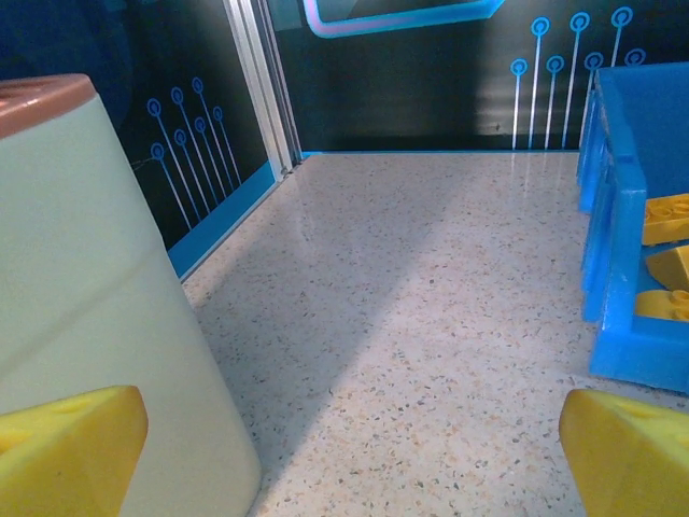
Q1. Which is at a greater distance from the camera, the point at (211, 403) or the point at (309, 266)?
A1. the point at (309, 266)

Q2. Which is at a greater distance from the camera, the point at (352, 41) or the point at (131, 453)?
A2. the point at (352, 41)

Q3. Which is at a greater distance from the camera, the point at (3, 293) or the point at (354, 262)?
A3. the point at (354, 262)

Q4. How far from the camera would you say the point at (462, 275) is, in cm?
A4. roughly 33.0 centimetres

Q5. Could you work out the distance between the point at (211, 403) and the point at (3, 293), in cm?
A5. roughly 10.0 centimetres

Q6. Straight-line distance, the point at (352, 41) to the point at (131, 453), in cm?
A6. roughly 53.3 centimetres

